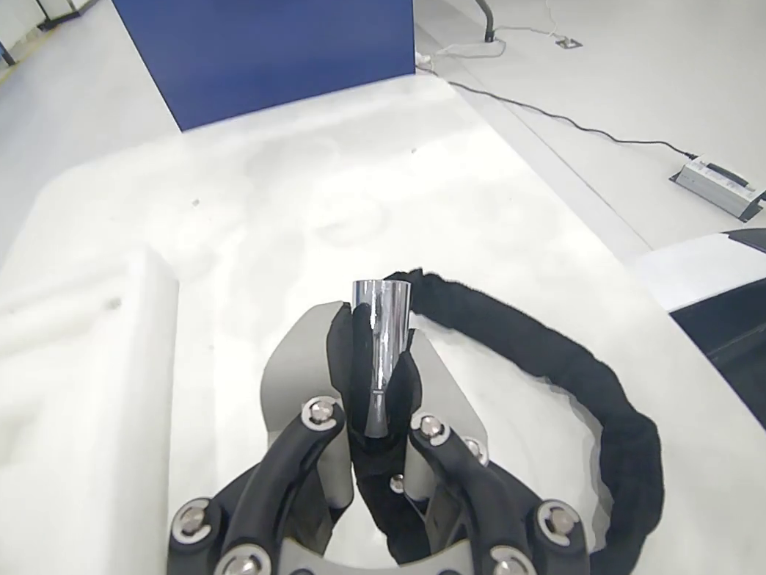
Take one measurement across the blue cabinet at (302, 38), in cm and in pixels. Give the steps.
Actual size ≈ 40.8 cm
Endpoints: (131, 38), (414, 38)
Size in pixels = 414 − 131 = 283 px
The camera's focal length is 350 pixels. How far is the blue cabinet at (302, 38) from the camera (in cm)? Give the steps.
Depth = focal length × actual size ÷ size in pixels = 350 × 40.8 ÷ 283 = 50.5 cm
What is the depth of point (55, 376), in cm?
23.7
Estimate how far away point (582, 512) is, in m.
0.180
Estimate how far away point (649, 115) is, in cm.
145.3
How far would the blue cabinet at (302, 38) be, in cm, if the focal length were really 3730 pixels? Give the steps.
Depth = focal length × actual size ÷ size in pixels = 3730 × 40.8 ÷ 283 = 537.8 cm
